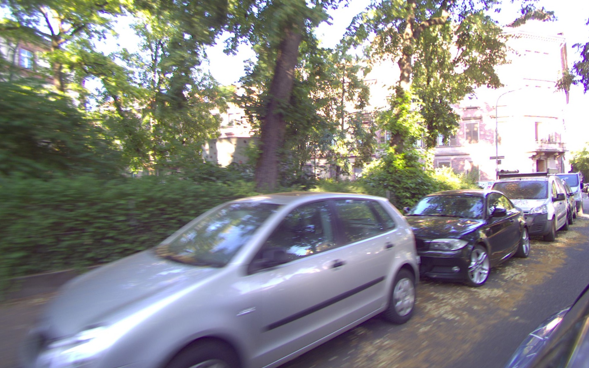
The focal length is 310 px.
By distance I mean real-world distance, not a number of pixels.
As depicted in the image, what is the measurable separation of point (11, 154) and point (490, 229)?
7579 mm

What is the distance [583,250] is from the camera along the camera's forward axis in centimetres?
670

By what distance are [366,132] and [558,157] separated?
80.7 feet

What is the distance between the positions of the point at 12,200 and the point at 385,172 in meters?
9.67

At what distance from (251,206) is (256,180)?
4388 millimetres

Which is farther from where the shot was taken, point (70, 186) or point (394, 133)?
point (394, 133)

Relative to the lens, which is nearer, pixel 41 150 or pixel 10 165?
pixel 10 165

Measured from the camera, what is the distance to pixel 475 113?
33439 millimetres

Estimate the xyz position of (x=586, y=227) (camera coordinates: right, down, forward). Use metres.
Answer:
(9.48, 1.34, 10.14)

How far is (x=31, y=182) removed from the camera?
13.8 ft

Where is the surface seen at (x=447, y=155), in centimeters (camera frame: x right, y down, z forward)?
(1689, -306, 3416)

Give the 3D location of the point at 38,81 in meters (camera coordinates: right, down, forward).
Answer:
(-4.31, -1.66, 5.13)

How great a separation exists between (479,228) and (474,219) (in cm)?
22

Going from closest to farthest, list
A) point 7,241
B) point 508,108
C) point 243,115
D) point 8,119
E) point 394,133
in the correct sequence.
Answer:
point 7,241, point 8,119, point 243,115, point 394,133, point 508,108

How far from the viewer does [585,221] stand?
448 inches

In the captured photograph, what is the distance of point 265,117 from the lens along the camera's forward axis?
7401 mm

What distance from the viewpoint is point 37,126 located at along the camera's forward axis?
539 centimetres

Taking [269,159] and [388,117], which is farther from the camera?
[388,117]

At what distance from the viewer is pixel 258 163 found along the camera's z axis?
7217 millimetres

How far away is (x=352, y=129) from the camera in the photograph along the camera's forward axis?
69.5ft

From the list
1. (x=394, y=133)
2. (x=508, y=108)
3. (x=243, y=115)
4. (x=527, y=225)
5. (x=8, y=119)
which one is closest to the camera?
(x=8, y=119)

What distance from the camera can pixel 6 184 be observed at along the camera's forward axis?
419 centimetres

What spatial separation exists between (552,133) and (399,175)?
3411 cm
